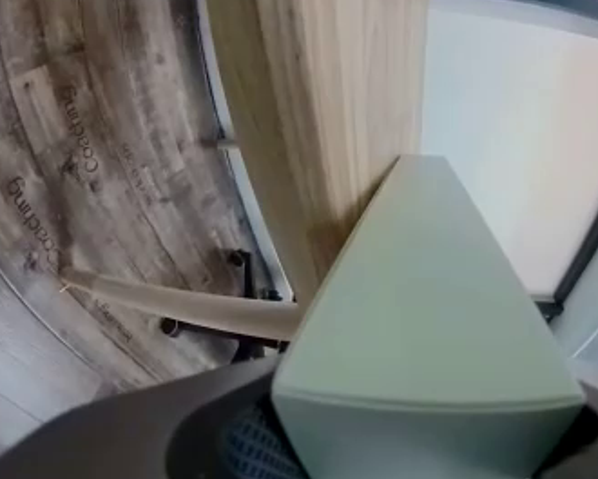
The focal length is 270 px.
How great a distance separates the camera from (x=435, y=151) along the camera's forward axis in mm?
989

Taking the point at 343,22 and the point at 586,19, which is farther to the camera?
the point at 586,19

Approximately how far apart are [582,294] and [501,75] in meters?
1.261

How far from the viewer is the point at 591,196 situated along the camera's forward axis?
29.37 inches

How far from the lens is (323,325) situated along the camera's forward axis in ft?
0.282

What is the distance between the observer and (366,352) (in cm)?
7.3

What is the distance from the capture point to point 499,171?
35.73 inches

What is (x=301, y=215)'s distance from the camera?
12.3cm

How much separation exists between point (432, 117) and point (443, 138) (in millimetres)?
102

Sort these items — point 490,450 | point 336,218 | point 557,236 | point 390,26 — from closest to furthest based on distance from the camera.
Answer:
point 490,450 < point 336,218 < point 390,26 < point 557,236

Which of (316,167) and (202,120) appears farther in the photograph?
(202,120)

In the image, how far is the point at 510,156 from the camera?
847 millimetres

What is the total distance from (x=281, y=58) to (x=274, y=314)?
29.7 cm

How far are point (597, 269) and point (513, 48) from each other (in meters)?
1.175

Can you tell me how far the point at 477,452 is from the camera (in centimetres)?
5.5

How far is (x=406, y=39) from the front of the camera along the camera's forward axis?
0.232m

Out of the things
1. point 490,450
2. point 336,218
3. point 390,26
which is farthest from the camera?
point 390,26

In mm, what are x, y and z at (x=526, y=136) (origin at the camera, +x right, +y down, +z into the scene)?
(854, -409, 767)

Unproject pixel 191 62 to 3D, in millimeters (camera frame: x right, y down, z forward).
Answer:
(-381, -542, 823)

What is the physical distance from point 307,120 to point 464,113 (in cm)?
105.6

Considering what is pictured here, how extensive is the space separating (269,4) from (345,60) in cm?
4.2

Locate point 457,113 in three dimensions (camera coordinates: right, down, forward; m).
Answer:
(0.571, -0.490, 0.852)

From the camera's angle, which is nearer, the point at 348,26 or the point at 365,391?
the point at 365,391
